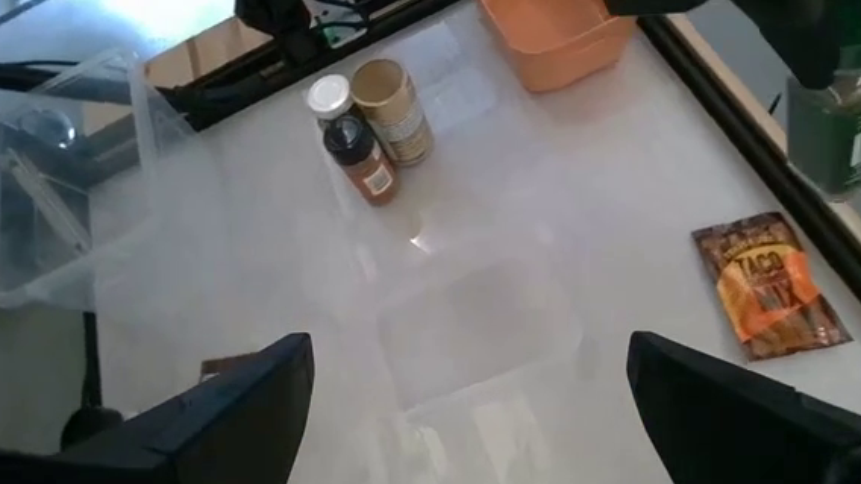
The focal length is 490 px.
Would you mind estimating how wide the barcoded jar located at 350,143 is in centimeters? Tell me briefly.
About 4cm, judging by the image.

